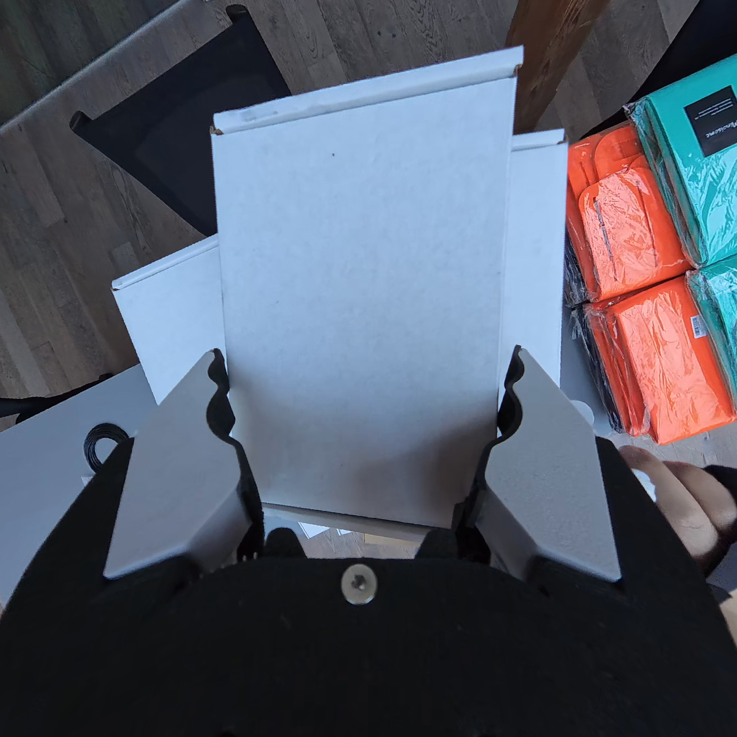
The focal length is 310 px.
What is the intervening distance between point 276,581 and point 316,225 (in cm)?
10.5

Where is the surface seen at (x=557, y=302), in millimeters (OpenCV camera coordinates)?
(91, -32, 148)

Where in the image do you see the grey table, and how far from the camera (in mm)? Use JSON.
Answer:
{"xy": [48, 458], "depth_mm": 1155}

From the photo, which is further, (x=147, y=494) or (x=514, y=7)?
(x=514, y=7)

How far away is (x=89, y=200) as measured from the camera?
1818 millimetres

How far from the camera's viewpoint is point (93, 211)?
1.822 m

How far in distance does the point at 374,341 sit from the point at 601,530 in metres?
0.079

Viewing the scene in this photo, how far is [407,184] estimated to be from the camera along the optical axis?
0.103 m

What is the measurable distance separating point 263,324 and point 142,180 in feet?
3.229

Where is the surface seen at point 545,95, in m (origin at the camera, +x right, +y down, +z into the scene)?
(0.666, -1.029, 1.163)

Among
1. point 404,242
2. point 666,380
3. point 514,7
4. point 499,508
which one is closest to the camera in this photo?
point 499,508

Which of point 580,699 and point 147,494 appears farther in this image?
point 147,494

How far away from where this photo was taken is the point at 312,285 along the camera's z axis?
11.5 centimetres

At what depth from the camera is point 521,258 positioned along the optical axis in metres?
0.141

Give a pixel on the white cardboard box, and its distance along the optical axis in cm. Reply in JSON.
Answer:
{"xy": [359, 287], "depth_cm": 11.1}

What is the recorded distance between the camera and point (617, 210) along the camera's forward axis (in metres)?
0.669

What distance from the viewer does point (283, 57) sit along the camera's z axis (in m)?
1.574

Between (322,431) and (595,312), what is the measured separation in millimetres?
860

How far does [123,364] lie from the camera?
1.922 metres
